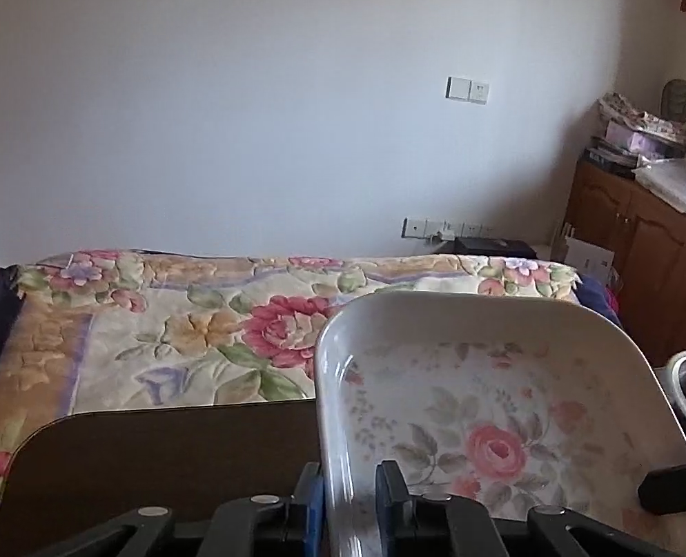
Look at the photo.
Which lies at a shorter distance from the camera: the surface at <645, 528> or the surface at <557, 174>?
the surface at <645, 528>
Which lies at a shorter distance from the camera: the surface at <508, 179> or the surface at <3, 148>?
the surface at <3, 148>
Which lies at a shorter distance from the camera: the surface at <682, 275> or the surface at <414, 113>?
the surface at <682, 275>
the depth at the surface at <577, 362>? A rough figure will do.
0.2 m
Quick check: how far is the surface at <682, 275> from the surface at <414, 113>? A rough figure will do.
1.1 m
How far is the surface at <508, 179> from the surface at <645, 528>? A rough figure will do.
2.0 m
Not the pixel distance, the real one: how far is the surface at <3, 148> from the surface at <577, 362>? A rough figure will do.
2.0 m
